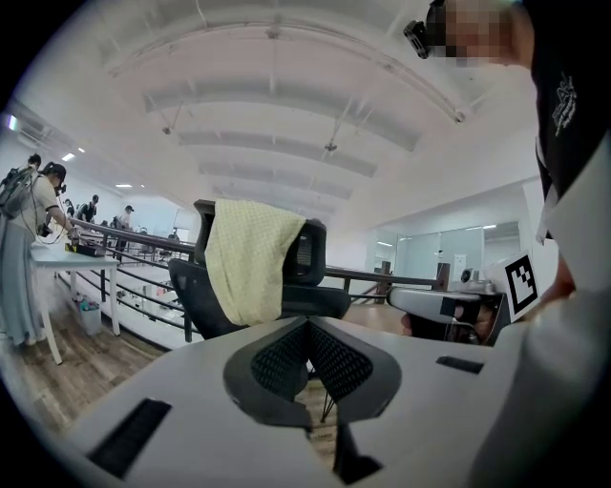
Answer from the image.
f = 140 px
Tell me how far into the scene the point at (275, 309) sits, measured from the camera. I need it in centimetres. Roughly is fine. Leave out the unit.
18
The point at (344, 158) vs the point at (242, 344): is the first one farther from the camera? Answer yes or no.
Yes.
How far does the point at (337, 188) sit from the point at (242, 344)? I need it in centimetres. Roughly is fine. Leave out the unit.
457
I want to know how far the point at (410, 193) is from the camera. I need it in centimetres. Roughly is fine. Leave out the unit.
240
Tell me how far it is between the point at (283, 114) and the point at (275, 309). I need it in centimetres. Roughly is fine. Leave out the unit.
320
